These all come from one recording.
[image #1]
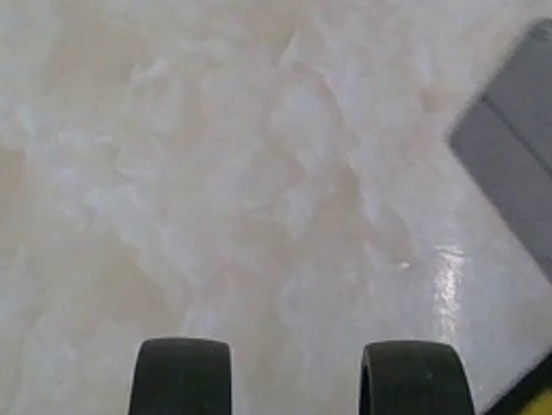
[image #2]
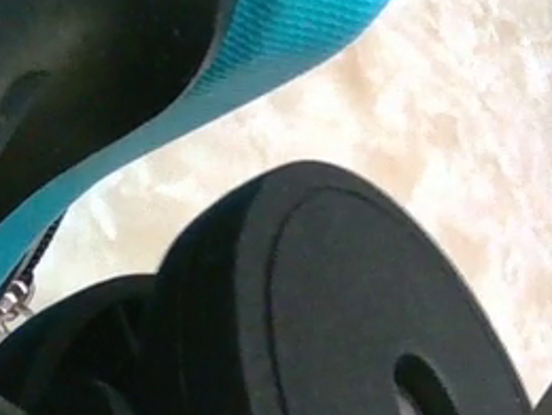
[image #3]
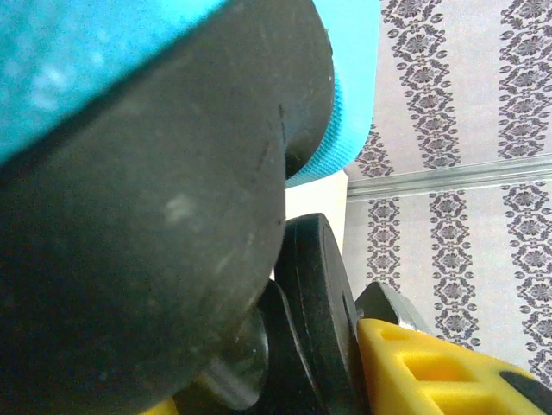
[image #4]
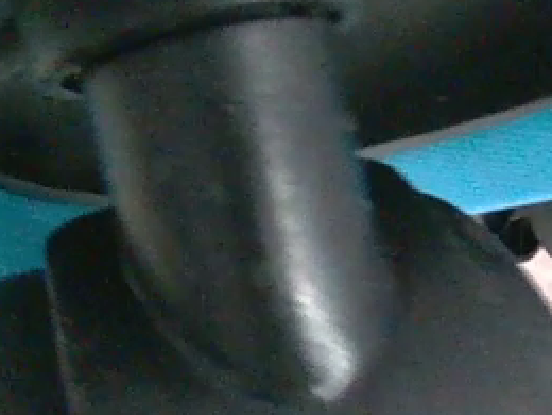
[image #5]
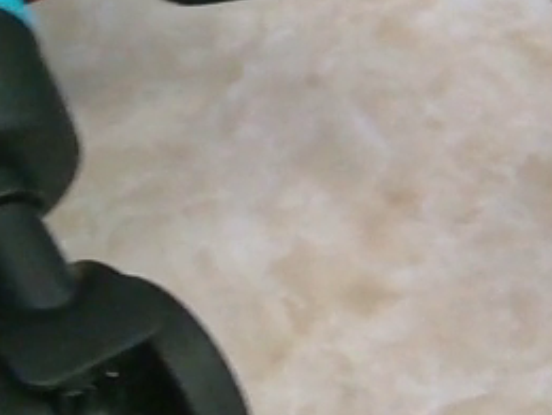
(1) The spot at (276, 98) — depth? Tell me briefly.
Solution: The depth of the spot at (276, 98) is 467 millimetres.
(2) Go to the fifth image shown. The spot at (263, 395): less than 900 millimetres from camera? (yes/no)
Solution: Yes.
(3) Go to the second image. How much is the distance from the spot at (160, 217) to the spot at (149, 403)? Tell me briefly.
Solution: The straight-line distance between the spot at (160, 217) and the spot at (149, 403) is 268 millimetres.
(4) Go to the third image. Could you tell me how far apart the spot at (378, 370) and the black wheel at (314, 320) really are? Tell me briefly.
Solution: The distance of the spot at (378, 370) from the black wheel at (314, 320) is about 16 millimetres.
